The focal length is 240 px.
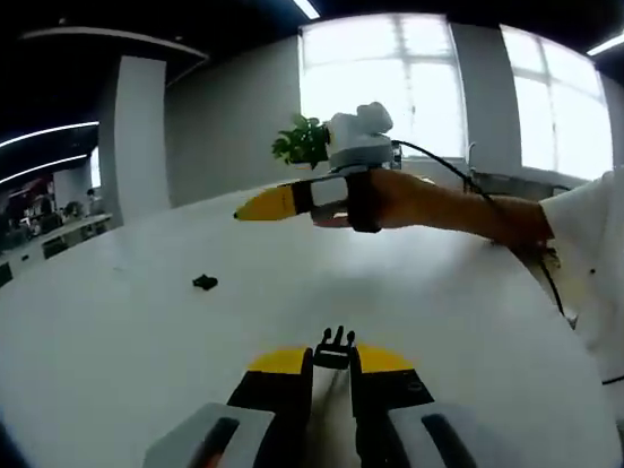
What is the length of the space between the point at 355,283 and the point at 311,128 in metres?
0.94

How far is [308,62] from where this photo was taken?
2233mm

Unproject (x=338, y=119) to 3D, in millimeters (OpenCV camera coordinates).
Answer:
(27, -123, 235)

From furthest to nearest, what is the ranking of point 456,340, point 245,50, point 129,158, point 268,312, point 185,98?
point 185,98, point 245,50, point 129,158, point 268,312, point 456,340

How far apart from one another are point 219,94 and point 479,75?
3044 mm

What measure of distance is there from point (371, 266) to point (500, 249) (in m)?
0.21

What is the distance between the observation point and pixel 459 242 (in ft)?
1.04

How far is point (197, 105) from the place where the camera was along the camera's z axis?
2.69 meters

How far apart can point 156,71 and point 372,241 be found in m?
3.30

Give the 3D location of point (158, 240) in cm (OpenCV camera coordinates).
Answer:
(-35.1, 1.3, 46.9)

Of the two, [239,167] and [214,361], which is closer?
[214,361]

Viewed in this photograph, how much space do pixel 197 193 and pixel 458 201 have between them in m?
3.34

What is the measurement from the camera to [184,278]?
0.905 feet

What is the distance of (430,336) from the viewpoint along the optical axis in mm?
147

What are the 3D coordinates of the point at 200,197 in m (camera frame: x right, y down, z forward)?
(-1.535, -0.506, 3.030)

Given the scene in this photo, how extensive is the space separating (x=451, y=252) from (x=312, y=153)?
2.684 feet

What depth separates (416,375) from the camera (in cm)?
7.2

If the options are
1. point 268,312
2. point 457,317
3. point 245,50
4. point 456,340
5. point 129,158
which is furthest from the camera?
point 245,50

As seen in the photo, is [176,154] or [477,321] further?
[176,154]

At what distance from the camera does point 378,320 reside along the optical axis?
17.7 cm

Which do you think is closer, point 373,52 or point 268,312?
point 268,312

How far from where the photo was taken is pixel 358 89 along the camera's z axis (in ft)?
7.12

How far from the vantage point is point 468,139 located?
186.9 centimetres
